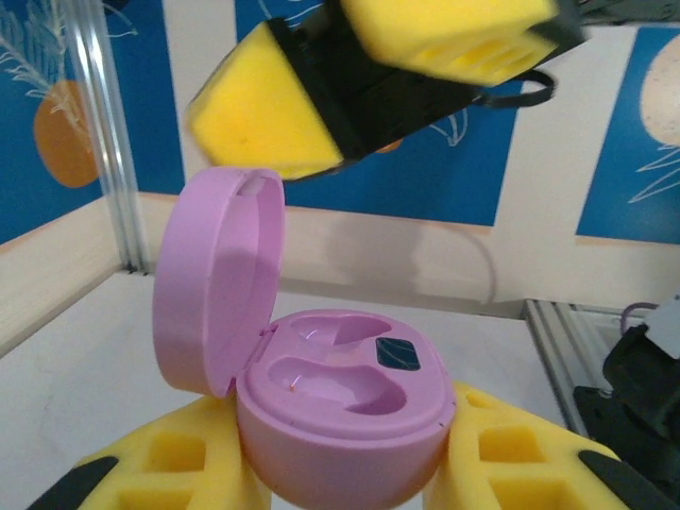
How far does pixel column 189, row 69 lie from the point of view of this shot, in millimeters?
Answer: 647 millimeters.
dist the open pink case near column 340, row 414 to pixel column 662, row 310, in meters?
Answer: 0.415 meters.
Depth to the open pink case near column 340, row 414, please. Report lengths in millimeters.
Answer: 61 millimeters.
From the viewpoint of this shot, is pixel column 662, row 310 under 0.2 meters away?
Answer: No.
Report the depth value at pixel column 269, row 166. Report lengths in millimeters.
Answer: 134 millimeters.
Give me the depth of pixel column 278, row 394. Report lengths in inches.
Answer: 2.6 inches.
